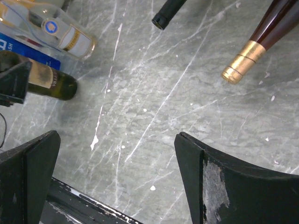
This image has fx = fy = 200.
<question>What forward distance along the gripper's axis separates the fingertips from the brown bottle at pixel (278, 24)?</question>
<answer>7.3 inches.</answer>
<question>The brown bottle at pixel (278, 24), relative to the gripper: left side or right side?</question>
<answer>Right.</answer>
